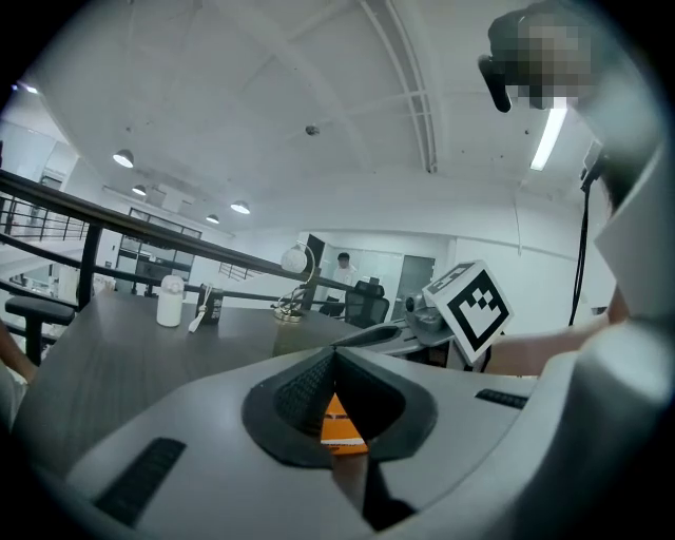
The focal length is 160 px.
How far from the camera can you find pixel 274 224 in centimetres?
428.6

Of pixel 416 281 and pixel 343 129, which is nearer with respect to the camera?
pixel 343 129

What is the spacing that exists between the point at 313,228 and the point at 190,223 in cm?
496.1

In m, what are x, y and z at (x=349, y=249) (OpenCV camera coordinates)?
(0.512, -0.624, 4.998)

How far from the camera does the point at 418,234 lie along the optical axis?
8.022 feet

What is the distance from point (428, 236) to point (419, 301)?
2.75 meters

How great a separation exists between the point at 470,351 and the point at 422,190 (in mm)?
3096

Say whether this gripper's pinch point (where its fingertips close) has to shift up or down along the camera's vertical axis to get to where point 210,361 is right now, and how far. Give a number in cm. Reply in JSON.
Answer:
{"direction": "down", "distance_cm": 14.4}

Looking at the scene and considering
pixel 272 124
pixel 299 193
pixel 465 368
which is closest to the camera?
pixel 465 368

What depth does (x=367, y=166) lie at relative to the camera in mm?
2860

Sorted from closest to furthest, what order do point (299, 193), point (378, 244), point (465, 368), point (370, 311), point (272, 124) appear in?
1. point (465, 368)
2. point (370, 311)
3. point (272, 124)
4. point (299, 193)
5. point (378, 244)

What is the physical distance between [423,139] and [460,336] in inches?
114.81

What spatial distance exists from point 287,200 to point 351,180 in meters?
1.92

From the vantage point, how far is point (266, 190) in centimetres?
410.0

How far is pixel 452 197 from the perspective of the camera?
6.997ft

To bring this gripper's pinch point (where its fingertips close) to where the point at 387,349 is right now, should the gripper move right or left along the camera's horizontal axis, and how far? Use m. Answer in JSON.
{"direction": "right", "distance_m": 0.041}

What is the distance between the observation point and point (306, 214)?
3726 mm

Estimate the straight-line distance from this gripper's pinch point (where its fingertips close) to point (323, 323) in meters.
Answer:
0.83

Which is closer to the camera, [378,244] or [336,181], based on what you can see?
[336,181]

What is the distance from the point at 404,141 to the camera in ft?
6.85

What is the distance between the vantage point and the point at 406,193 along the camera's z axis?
256.2cm

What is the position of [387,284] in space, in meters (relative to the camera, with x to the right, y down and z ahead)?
(1.467, 0.411, 4.179)

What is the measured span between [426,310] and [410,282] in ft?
13.70

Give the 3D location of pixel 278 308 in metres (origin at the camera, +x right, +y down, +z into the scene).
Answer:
(-0.285, 0.207, 0.798)

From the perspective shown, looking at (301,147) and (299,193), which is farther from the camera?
(299,193)

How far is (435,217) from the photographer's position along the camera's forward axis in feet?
7.42

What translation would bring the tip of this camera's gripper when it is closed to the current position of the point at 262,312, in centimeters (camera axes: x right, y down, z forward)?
(-37.3, 17.1, 65.3)
